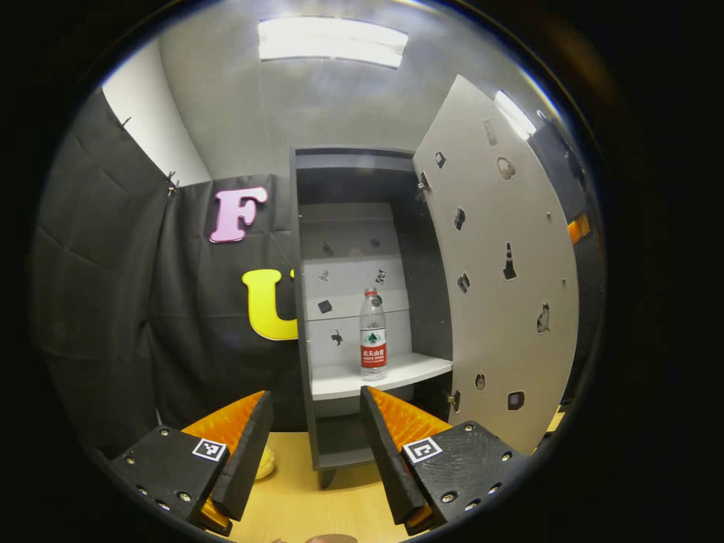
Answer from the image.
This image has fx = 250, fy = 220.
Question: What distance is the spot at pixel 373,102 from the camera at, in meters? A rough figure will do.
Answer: Roughly 1.75 meters

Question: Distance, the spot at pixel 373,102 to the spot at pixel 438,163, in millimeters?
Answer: Roughly 1991 millimeters

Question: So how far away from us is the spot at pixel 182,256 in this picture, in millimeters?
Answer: Roughly 885 millimeters

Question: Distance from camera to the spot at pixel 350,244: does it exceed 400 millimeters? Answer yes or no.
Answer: Yes

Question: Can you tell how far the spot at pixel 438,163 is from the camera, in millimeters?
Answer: Roughly 475 millimeters

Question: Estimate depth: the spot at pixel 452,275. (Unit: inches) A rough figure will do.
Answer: Roughly 20 inches

